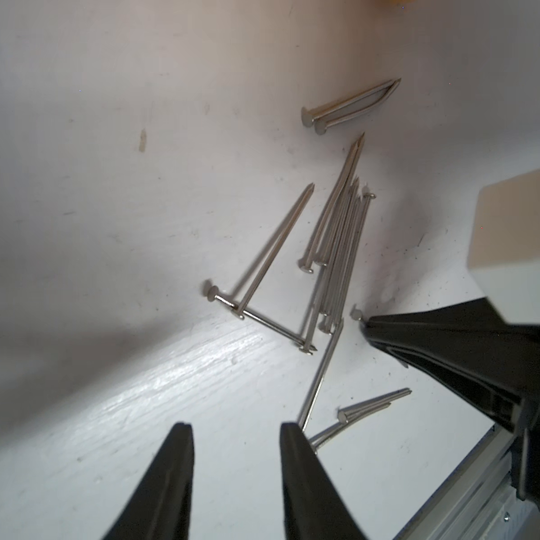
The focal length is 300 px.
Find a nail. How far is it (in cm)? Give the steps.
Location: (309, 190)
Edges: (237, 316), (310, 183)
Apparent size = sqrt((310 - 237)^2 + (316 - 183)^2) = 152 px
True size: about 7.3 cm
Distance from the camera = focal length * true size / apparent size = 300 * 7.3 / 152 = 14.4 cm
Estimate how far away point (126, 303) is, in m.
0.116
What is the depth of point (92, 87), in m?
0.103
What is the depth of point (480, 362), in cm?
13.6
